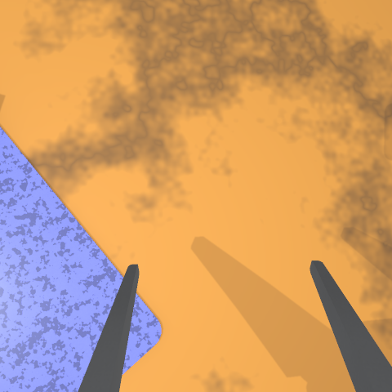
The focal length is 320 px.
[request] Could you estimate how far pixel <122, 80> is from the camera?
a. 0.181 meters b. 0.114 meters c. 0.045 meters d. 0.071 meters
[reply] a
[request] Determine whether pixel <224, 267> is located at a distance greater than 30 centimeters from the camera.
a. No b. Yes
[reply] a
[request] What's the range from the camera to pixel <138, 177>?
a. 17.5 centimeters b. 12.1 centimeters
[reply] a
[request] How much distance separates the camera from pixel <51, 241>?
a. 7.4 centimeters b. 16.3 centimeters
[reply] b
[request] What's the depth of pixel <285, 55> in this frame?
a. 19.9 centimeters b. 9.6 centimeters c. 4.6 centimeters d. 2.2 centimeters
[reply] a
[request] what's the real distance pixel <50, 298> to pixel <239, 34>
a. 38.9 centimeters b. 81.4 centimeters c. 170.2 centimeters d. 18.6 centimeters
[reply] d
